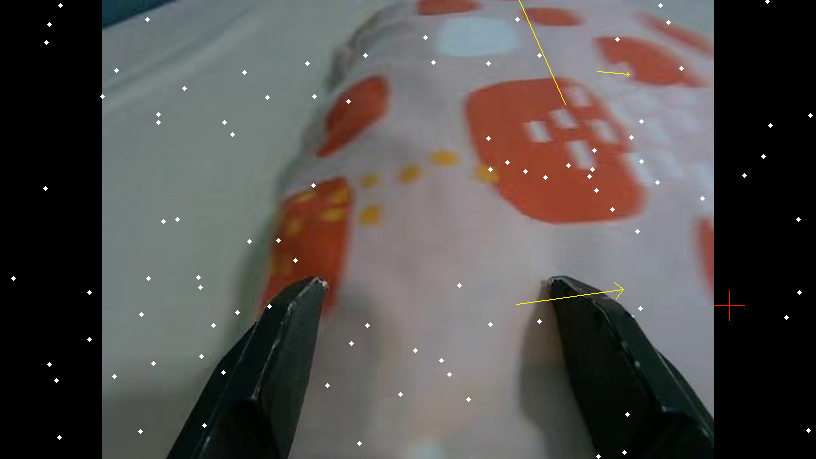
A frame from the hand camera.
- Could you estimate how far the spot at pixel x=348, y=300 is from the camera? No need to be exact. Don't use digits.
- eleven centimetres
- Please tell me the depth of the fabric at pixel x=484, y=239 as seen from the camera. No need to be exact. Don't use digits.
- twelve centimetres
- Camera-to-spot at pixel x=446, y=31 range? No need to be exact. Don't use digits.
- twenty-two centimetres
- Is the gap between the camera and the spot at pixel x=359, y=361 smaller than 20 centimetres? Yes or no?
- yes
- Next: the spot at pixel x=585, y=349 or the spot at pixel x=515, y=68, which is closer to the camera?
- the spot at pixel x=585, y=349
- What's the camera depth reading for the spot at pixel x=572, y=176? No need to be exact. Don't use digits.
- thirteen centimetres
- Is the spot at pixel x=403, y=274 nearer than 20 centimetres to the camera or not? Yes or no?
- yes
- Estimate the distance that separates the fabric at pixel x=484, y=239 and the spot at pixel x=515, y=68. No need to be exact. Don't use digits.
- ten centimetres
